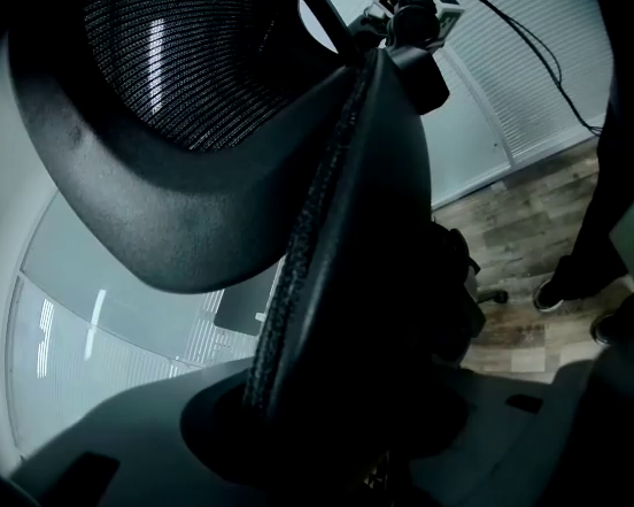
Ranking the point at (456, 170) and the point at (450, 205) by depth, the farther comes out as the point at (450, 205).
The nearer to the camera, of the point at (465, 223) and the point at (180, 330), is the point at (180, 330).
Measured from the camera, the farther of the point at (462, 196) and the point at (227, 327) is the point at (462, 196).
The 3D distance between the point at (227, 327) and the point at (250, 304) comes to 17.6 centimeters.
